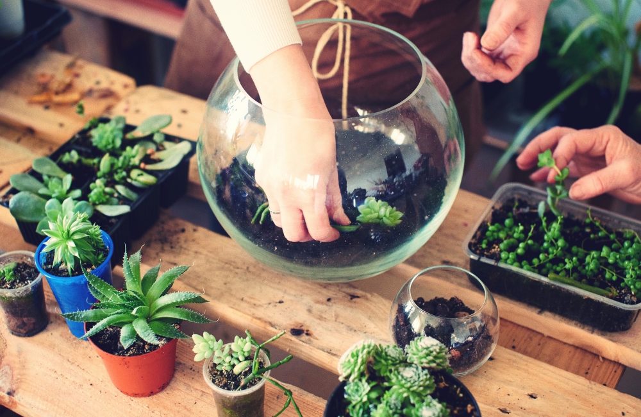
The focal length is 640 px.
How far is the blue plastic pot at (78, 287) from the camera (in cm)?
84.4
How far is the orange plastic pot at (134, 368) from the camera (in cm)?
78.0
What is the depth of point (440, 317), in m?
0.81
